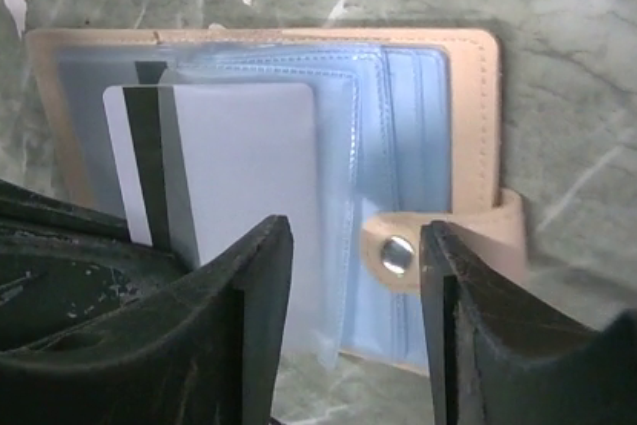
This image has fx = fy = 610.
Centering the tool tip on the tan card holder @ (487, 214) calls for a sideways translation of 0.031 meters right.
